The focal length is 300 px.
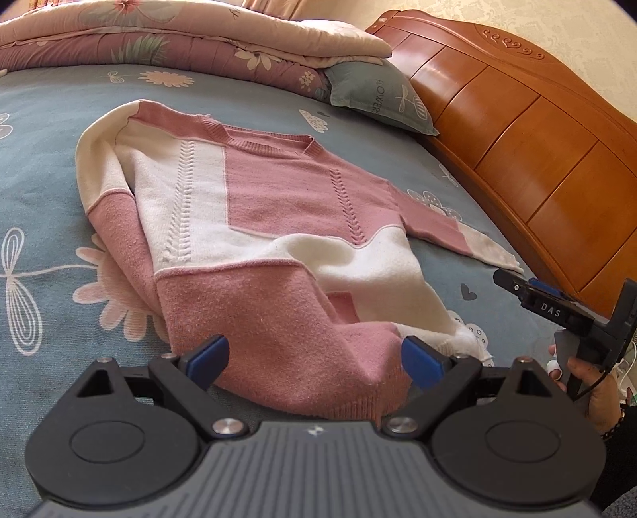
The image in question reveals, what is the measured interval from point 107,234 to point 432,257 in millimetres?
438

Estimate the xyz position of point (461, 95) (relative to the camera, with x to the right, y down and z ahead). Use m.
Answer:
(0.536, -0.641, 0.865)

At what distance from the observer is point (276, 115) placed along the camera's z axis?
0.600 m

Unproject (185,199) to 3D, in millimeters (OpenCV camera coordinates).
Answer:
(-137, -74, 285)

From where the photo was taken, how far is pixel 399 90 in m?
0.837

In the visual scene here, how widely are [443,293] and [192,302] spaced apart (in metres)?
0.342

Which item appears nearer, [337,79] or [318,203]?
[318,203]

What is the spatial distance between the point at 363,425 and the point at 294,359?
0.136 meters

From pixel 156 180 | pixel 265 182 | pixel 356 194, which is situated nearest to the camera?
pixel 156 180

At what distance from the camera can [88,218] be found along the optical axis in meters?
0.222

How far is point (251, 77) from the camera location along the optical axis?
2.404 feet

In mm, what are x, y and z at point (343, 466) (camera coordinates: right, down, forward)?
(5, 38, 48)

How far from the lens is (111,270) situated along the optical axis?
213mm

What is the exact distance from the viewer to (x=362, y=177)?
521mm

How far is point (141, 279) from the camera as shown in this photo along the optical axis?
199 millimetres

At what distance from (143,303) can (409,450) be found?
0.736ft

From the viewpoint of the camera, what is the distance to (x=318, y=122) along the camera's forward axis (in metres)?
0.671

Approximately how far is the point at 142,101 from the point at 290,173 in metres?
0.245

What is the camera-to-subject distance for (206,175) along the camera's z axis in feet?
1.143

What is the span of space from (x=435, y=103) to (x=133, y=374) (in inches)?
47.94

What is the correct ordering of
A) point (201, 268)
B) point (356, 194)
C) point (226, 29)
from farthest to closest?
point (226, 29) → point (356, 194) → point (201, 268)

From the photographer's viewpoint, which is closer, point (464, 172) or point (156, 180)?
point (156, 180)

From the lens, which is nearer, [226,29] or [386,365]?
[386,365]
